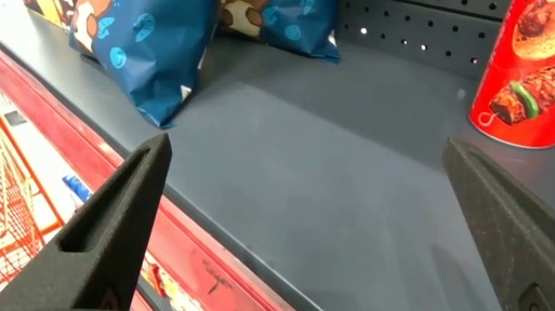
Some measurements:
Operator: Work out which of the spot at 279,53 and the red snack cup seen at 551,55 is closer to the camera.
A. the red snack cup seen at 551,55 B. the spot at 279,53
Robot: A
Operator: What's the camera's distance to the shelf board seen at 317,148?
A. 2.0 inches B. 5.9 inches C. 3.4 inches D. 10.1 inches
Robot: D
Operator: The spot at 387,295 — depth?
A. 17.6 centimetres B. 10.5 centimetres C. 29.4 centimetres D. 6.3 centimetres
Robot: A
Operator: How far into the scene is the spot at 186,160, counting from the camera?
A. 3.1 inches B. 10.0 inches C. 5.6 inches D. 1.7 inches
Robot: B
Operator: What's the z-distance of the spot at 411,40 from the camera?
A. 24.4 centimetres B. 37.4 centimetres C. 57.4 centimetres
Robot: B
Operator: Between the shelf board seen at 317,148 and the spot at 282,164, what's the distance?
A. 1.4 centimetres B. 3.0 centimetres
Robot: B
